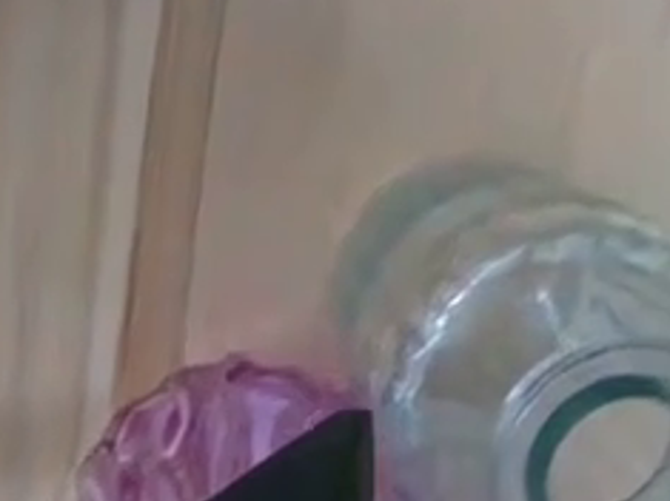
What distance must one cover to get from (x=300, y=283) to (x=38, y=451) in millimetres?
67

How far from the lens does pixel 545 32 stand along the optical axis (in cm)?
19.5

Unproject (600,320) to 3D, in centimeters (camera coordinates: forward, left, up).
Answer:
(11.6, -3.4, -0.9)

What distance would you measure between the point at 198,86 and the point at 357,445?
117 millimetres

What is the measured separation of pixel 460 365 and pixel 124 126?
102 mm

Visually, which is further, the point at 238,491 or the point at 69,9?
the point at 69,9

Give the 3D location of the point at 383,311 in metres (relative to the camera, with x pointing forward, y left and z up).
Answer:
(0.205, -0.011, -0.014)

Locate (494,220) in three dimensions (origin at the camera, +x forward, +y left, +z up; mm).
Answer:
(200, -35, 7)

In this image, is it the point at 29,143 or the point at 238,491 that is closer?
the point at 238,491

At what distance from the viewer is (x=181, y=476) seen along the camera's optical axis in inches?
6.57

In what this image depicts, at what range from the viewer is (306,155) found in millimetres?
197

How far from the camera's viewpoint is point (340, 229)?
0.660 feet

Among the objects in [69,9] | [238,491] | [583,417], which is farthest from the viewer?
[69,9]

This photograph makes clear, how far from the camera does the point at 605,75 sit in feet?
0.65

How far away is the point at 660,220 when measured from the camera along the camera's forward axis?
0.21 meters

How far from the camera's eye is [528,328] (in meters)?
0.12

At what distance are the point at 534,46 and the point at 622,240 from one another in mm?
78

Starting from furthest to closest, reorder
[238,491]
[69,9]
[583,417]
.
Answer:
1. [69,9]
2. [583,417]
3. [238,491]

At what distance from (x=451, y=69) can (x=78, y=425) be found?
111 millimetres

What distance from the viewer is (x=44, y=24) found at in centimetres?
18.8

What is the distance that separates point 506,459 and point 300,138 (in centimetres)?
10.2

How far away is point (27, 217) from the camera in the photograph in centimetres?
19.6

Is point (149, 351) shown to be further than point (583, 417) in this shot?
Yes
